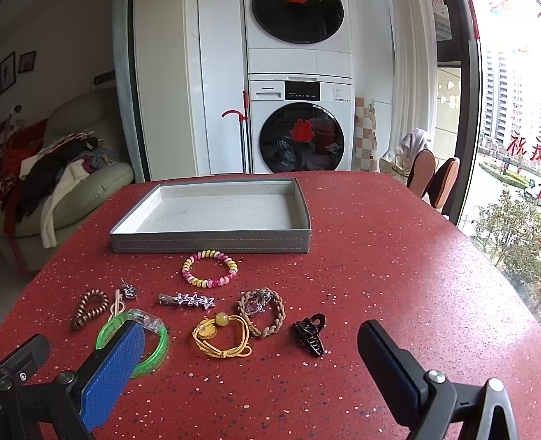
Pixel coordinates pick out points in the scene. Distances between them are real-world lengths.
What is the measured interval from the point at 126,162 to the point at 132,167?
0.063m

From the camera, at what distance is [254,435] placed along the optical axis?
0.131 metres

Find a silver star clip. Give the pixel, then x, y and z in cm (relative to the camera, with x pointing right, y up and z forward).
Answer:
(186, 300), at (-8.8, -8.3, 24.5)

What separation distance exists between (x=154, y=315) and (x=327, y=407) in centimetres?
19.3

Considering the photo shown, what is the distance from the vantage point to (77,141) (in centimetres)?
103.2

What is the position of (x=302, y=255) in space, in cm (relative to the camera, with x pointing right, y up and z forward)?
(4.2, -4.7, 33.0)

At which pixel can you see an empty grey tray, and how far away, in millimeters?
(211,243), 324 millimeters

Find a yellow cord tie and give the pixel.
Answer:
(222, 335)

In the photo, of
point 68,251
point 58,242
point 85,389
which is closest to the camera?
point 85,389

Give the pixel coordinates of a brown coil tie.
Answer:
(89, 309)

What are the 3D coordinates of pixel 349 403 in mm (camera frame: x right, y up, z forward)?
(66, -139, 153)

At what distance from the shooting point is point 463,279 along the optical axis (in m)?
0.276

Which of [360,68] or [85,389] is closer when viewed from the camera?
[85,389]

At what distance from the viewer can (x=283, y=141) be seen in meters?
1.412

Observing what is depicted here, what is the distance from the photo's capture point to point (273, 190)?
511mm

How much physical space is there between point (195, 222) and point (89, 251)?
196 millimetres

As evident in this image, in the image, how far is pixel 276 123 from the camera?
1.365 meters

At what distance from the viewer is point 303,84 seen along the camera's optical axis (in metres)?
1.260

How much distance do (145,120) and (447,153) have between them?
6.811ft

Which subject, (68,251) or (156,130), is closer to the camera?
(68,251)

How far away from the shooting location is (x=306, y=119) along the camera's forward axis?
1.353 metres

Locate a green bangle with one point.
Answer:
(151, 350)

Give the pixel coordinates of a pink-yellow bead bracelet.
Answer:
(209,269)
